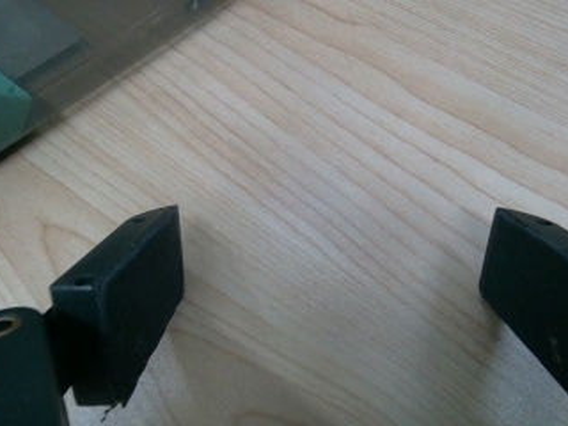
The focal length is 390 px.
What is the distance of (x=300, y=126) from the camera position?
0.416 feet

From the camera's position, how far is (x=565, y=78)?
0.134 meters

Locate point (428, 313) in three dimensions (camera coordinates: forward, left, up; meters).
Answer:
(0.097, -0.037, -0.026)

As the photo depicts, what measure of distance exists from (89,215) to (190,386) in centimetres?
5.7

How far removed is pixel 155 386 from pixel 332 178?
73 mm

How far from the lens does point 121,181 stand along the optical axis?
11.9 centimetres

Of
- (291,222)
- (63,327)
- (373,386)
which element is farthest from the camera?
(291,222)

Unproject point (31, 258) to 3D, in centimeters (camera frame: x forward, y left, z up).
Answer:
(10.8, 7.0, -1.2)

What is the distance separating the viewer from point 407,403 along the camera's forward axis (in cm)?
8.8

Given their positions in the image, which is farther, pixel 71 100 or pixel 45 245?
pixel 71 100

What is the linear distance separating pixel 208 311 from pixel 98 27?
122 mm

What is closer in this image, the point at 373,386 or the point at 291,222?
the point at 373,386

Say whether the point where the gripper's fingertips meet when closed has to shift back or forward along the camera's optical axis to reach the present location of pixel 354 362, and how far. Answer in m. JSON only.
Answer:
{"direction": "back", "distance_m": 0.020}

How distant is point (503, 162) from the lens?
4.64 inches

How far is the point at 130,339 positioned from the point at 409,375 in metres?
0.063

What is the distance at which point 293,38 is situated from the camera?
0.483 feet

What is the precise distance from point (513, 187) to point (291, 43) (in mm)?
93

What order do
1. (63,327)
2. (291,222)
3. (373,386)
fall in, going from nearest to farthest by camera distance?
(63,327) → (373,386) → (291,222)

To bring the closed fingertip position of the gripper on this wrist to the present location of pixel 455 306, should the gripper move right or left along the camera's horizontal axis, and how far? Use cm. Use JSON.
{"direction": "right", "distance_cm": 3.2}

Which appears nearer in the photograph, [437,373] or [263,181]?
[437,373]

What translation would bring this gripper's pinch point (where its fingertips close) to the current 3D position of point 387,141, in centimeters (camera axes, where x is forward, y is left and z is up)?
(1.1, -2.2, 2.9)

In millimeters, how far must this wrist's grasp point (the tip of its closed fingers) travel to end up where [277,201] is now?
17

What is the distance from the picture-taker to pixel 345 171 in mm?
118

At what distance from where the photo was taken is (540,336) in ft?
0.233

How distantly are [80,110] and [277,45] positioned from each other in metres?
0.074

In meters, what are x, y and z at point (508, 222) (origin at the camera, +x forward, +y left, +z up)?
(0.079, -0.047, -0.002)

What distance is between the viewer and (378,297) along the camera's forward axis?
0.100 metres
